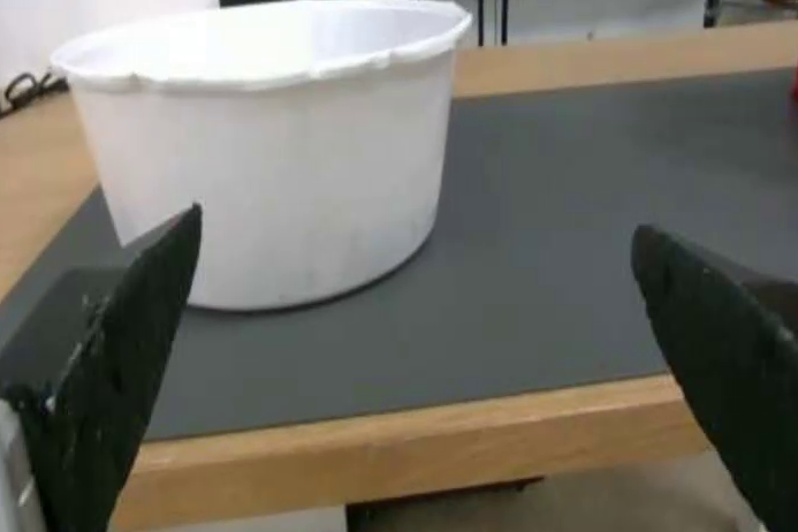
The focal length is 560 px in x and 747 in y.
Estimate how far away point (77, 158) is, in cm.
52.4
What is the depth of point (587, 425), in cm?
23.8
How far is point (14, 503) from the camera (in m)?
0.068
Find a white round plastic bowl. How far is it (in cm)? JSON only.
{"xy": [293, 116], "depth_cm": 24.7}
